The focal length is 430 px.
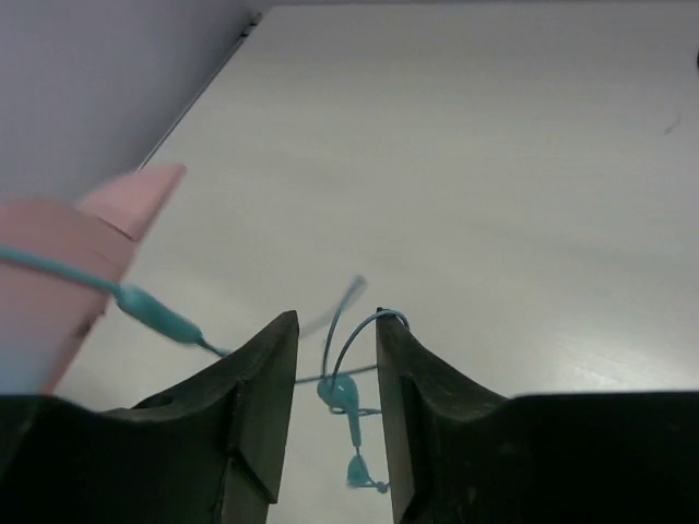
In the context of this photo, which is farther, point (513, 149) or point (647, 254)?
point (513, 149)

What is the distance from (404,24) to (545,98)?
26.1 centimetres

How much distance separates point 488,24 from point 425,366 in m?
0.591

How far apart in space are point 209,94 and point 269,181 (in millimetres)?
264

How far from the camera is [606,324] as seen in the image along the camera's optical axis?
0.336 metres

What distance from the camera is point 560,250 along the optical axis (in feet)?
1.238

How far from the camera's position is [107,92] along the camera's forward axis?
0.651 metres

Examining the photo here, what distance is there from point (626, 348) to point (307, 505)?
0.907 feet

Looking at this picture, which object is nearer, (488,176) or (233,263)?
(488,176)

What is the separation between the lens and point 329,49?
0.646m

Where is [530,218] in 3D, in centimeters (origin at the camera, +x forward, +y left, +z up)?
(40.2, -16.7, 4.3)

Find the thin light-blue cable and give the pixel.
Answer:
(153,310)

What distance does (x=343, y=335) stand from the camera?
0.408 m

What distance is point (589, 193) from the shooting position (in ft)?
1.293

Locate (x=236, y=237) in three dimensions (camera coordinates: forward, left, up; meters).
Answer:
(0.517, 0.138, 0.033)

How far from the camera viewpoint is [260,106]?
63.4cm

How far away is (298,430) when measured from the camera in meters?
0.377

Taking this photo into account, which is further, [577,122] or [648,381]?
[577,122]
